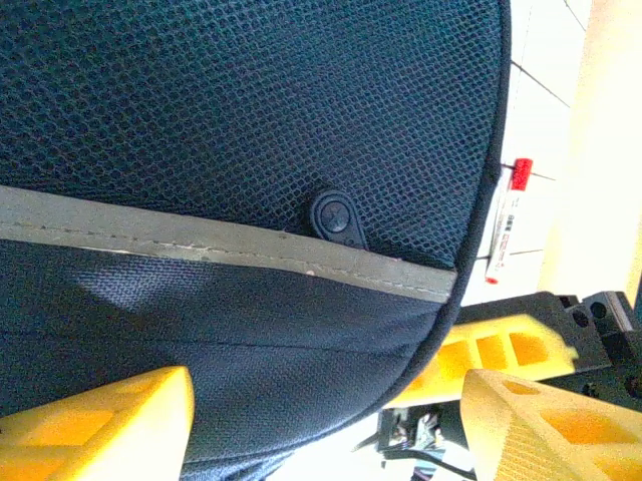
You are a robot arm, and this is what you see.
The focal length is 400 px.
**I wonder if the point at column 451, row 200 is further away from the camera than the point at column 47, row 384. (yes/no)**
yes

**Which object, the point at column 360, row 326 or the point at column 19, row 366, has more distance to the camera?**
the point at column 360, row 326

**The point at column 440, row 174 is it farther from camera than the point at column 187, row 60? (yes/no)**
yes

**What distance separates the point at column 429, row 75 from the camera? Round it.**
11 cm

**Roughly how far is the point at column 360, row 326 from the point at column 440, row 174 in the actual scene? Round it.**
5 cm

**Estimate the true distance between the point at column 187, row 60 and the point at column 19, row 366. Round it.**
7 cm

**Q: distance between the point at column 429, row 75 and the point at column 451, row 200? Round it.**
4 cm

